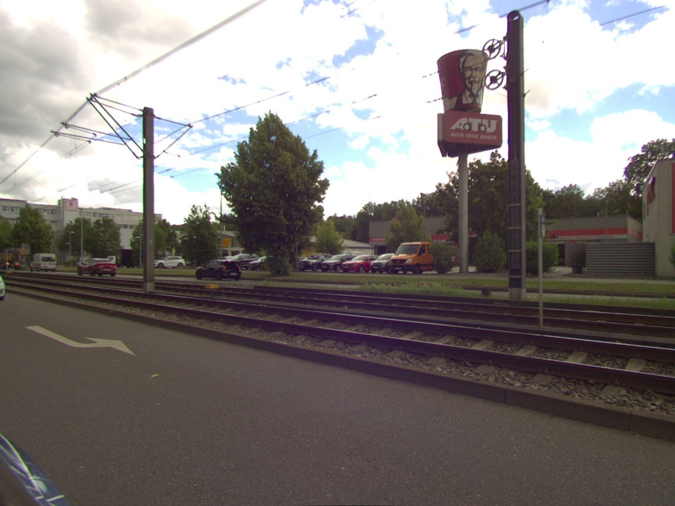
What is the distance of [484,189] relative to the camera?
29539 millimetres

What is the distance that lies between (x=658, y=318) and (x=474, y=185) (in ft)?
78.5

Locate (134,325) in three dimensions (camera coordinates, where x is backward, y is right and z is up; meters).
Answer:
(-9.40, -4.43, -1.53)

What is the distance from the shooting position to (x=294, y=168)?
1169 inches

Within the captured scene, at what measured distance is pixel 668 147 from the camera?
64596 millimetres

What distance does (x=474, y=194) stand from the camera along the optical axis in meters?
29.9

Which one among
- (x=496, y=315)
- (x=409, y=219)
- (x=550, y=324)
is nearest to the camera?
(x=550, y=324)

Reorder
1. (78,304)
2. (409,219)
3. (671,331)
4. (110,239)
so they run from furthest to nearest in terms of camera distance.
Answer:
(110,239), (409,219), (78,304), (671,331)

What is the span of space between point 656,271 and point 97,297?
30.3m

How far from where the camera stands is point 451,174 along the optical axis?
3259 cm

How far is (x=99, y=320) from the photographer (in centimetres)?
1036

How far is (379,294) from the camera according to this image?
13486 mm

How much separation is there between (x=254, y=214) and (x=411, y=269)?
12.0 m

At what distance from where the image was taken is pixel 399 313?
10.1m

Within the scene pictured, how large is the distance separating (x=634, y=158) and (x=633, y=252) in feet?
183

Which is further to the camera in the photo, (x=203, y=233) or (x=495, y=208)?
(x=203, y=233)

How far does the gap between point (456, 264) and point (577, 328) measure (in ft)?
65.5

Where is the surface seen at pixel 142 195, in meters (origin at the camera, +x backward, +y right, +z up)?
(-17.72, -8.04, 2.30)

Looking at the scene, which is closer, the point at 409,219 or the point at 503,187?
the point at 503,187

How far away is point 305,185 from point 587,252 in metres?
19.7

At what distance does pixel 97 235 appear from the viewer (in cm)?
7151

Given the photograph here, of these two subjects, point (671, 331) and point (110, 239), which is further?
point (110, 239)

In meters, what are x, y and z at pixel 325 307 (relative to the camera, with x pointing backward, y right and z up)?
(-11.68, -0.32, -1.47)
